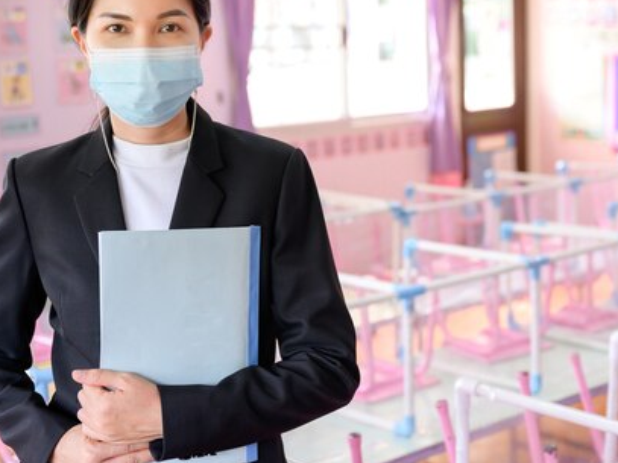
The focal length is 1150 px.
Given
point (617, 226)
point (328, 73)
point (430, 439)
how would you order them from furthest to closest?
point (328, 73) → point (617, 226) → point (430, 439)

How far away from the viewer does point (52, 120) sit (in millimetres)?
5845

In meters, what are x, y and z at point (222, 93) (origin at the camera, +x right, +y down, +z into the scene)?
(-0.48, -0.78, 6.45)

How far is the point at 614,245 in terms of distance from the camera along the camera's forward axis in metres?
4.20

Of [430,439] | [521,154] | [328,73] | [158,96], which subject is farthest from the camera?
[521,154]

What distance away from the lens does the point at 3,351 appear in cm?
125

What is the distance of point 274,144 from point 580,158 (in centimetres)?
726

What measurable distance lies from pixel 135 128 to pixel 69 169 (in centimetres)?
8

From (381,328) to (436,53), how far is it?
3817 mm

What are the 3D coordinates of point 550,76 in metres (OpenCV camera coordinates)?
(1.77, -1.14, 8.33)

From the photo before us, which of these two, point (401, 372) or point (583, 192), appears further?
point (583, 192)

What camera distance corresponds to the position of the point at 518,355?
4.27m

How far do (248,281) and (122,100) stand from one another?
23 centimetres

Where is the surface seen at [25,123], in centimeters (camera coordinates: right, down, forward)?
(-140, -53, 573)

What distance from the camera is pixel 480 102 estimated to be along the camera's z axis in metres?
8.15

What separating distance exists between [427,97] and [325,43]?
969mm

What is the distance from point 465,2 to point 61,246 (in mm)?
7090

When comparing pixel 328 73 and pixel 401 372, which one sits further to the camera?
pixel 328 73

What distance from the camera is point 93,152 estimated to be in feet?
4.08

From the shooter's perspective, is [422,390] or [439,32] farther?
[439,32]

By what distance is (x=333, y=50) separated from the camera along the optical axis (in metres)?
7.08

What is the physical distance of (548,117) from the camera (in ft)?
27.5

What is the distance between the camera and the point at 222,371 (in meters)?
1.17
